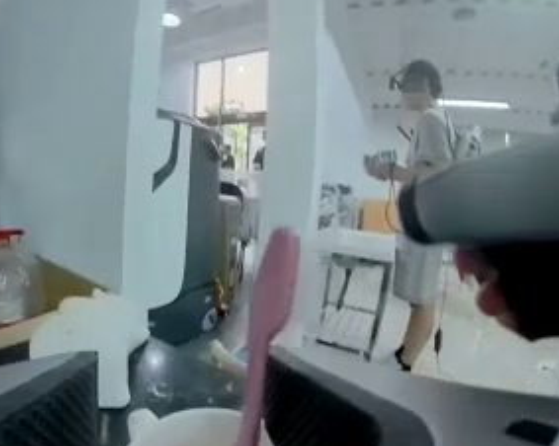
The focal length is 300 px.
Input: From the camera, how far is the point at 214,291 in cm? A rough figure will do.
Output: roughly 140cm
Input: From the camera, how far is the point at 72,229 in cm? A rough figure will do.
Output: roughly 69cm
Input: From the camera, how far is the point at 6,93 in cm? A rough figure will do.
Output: roughly 83cm
